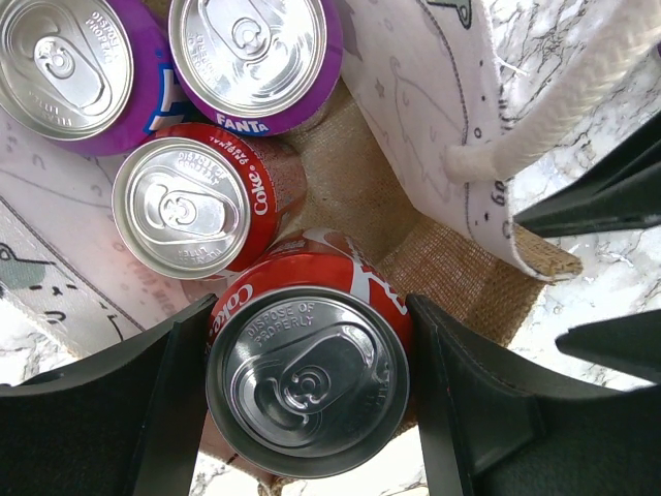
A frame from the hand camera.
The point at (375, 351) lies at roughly 4.2 inches from the camera.
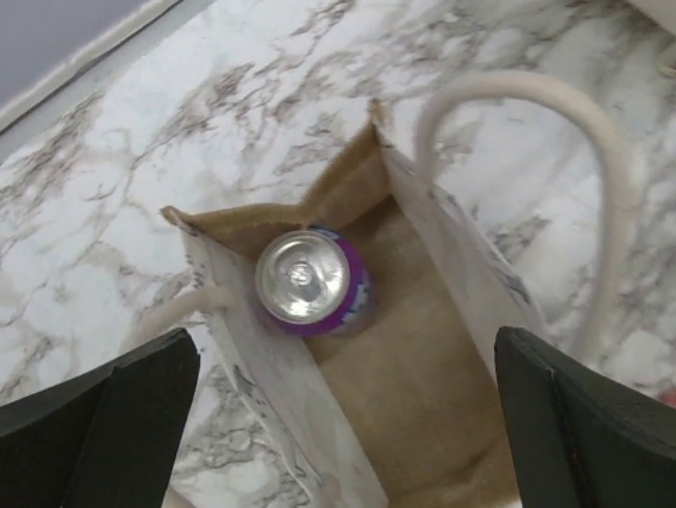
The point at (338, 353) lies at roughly 16.4 inches from the camera.
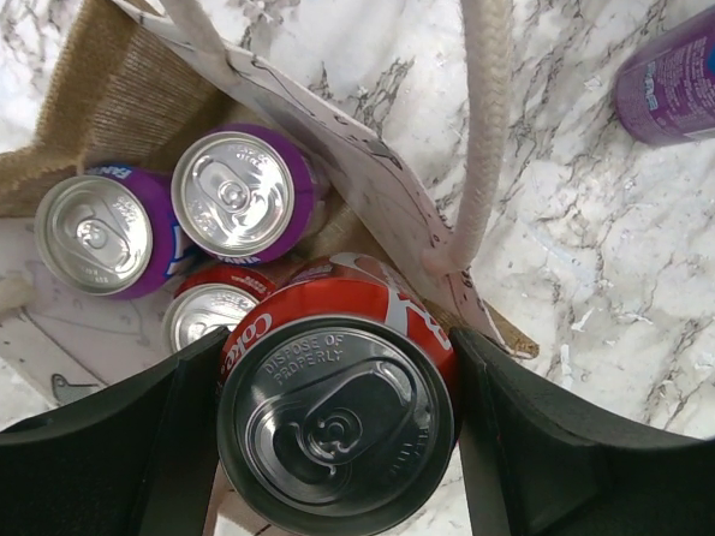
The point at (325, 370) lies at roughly 4.1 inches from the camera.
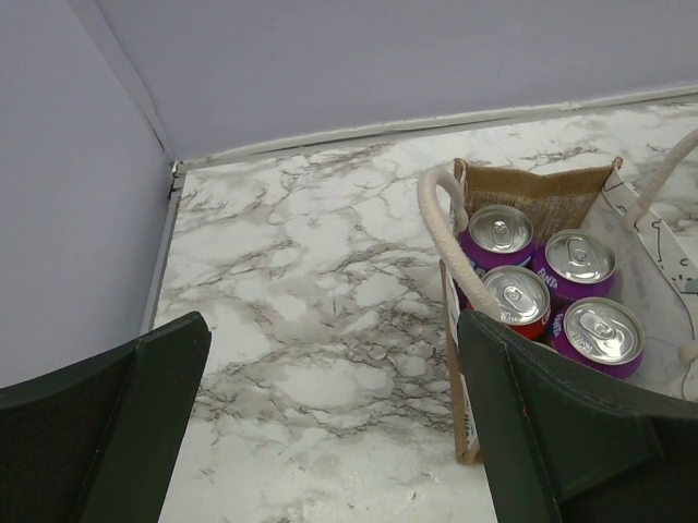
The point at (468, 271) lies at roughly 8.4 inches from the camera.
